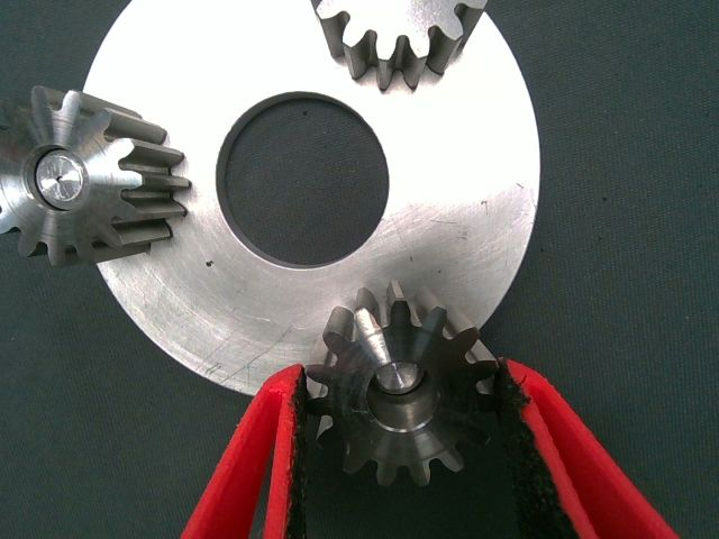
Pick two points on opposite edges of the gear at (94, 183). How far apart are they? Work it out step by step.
Real span ≈ 3.8 cm
Opposite edges: (94, 98), (94, 261)
Span in the image = 261 - 98 = 163 px
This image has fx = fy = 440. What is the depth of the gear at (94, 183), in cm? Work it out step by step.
Depth = focal length * real span / span in the image = 440 * 3.8 / 163 = 10.3 cm
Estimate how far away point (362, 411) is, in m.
0.091
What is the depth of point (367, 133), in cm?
12.6
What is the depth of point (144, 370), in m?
0.141
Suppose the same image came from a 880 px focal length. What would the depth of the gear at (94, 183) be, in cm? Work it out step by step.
Depth = focal length * real span / span in the image = 880 * 3.8 / 163 = 20.5 cm
